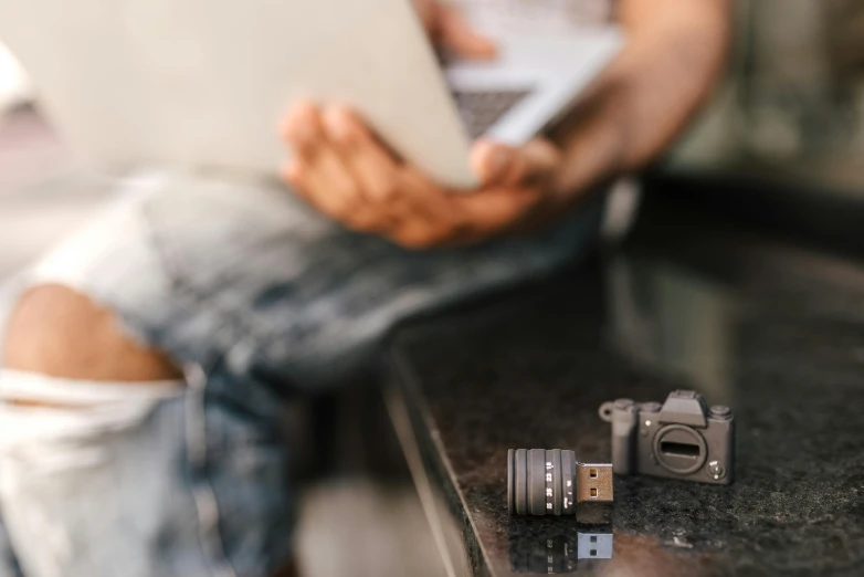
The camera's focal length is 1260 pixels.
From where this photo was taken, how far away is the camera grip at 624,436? About 41.2 centimetres
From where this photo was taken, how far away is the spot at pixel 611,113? About 60.1 centimetres
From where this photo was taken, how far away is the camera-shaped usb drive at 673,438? About 40.4 centimetres
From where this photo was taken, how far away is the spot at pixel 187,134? About 52.6 centimetres
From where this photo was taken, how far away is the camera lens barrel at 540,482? About 38.6 centimetres
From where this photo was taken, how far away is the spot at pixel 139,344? About 52.2 centimetres
